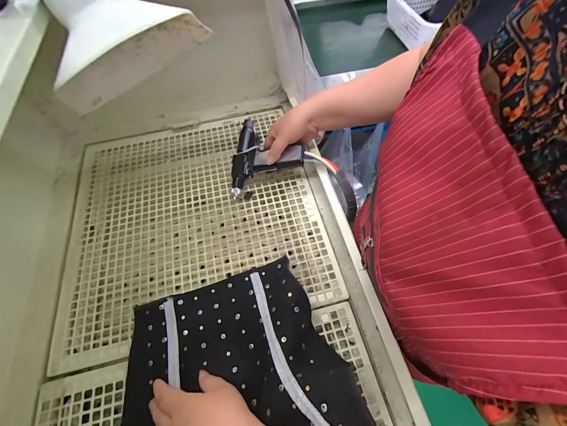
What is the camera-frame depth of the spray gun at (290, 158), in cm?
48.5
